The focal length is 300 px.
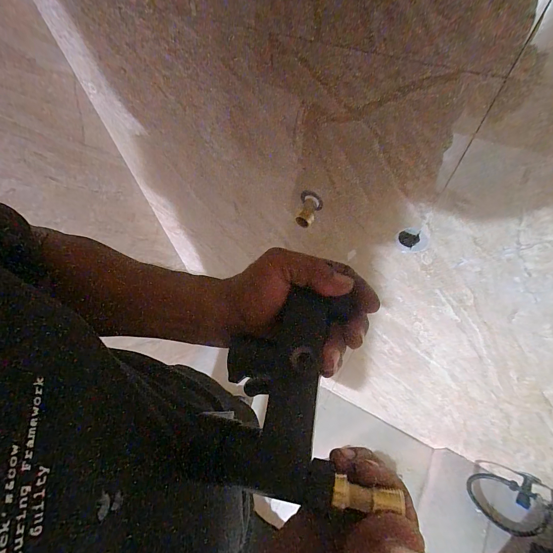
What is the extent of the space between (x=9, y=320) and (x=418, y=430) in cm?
120.0

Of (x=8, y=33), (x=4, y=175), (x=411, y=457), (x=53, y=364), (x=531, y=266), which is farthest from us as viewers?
(x=411, y=457)

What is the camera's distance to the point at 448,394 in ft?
2.307

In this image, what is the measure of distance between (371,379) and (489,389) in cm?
33.6

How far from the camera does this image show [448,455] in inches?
42.48

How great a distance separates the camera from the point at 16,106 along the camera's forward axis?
0.424m

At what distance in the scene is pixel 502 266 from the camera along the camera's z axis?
13.93 inches

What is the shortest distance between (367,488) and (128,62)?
0.527 m

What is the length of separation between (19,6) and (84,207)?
291mm

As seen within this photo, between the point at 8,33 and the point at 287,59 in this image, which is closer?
the point at 287,59

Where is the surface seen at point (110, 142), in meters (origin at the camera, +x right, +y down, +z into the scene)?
(-0.307, -0.248, 0.559)

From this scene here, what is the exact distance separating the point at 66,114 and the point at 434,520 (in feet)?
4.817

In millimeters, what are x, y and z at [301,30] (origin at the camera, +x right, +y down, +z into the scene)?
(19, -193, 238)

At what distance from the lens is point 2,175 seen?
0.446 metres

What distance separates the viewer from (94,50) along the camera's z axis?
0.407 m

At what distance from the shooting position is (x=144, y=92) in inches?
16.86

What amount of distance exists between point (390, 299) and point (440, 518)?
3.185 ft

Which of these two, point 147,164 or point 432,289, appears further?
point 147,164

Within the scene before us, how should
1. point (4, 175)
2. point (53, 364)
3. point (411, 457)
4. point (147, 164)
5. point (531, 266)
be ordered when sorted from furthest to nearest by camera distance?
point (411, 457) > point (147, 164) > point (4, 175) > point (531, 266) > point (53, 364)

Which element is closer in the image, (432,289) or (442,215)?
(442,215)

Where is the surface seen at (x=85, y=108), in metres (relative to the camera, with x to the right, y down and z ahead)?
(-0.316, -0.278, 0.501)

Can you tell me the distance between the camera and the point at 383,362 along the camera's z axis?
2.458 ft

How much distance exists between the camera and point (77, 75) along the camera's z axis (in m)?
0.463
